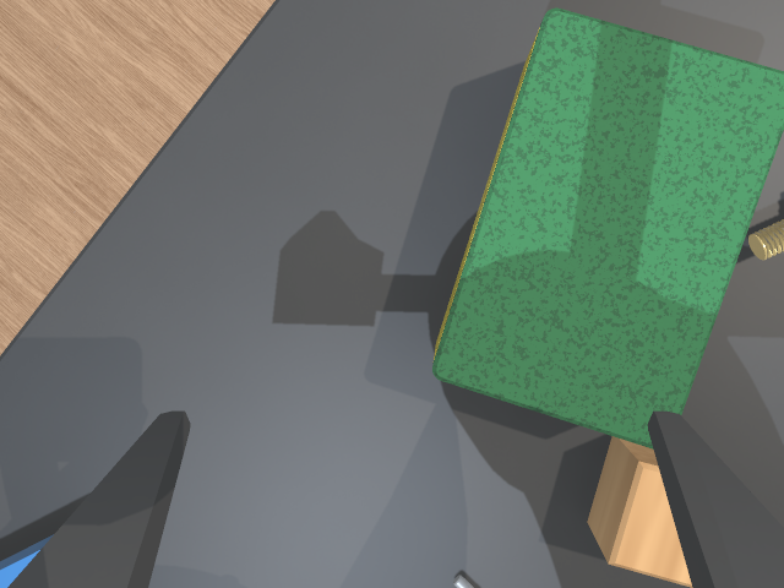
What is the current distance between the fingertips and the cube @ (636,515) in cm? Just the number.
8
Need to know: does aligning with the sponge @ (609,224) require a leftward move of the jaws? (Y/N)
N
Relative to my gripper, is pixel (272,298) on the left or the right?
left
Distance from the end of the fingers to pixel (540,549), please. Measure in cm. Just the number.
10
how far is pixel (604,312) off the gripper centerline, left or right in cm? Just the number. Count right as positive.
+4
how far forward along the gripper's pointing direction is the sponge @ (609,224) relative to the finger tips
Measure in cm. Just the number.
5
Along the tool's pointing axis, how far past the tip is pixel (272,298) in cm? Just the number.
7
